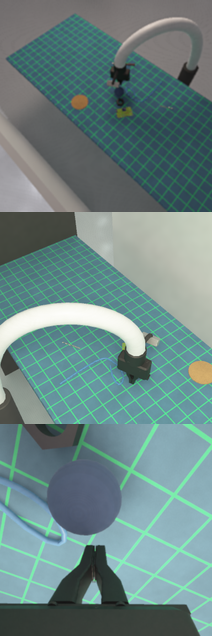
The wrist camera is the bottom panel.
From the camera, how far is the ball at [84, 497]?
Depth: 91 millimeters.
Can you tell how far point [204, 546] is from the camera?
Its depth is about 171 millimeters.
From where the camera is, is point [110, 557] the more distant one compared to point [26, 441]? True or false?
True
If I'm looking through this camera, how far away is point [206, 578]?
About 196 millimeters from the camera.
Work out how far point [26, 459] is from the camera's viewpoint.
Close to 133 millimeters.
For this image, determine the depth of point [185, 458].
Somewhere near 127 millimeters.
